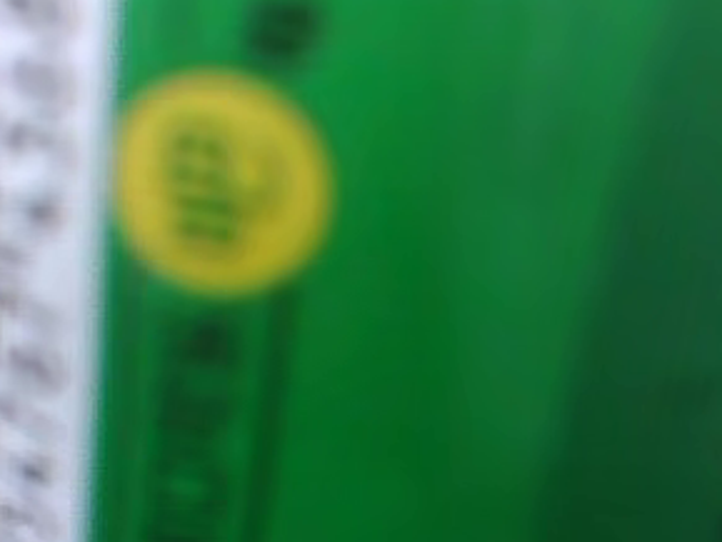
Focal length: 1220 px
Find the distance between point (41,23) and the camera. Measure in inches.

1.8 inches

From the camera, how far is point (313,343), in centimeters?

4.9 centimeters

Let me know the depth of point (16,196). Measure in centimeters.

4.9 centimeters

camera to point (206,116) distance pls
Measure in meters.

0.047 meters

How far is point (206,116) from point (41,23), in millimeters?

7 millimeters

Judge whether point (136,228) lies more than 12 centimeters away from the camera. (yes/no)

No

